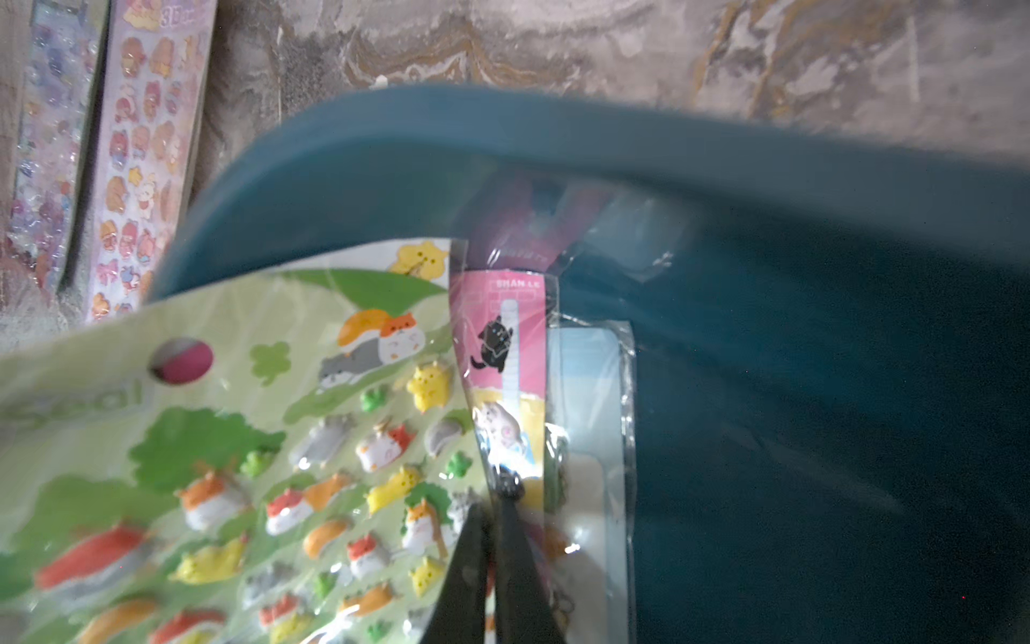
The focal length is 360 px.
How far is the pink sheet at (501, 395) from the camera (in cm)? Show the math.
Actual size: about 1.9 cm
Edges: (468, 396), (545, 395)
Apparent size = sqrt((545 - 468)^2 + (396 - 395)^2) = 77 px
Depth = focal length * actual size / apparent size = 360 * 1.9 / 77 = 8.9 cm
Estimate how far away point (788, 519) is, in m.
0.076
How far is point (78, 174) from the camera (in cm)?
22.7
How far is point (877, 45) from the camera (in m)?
0.074
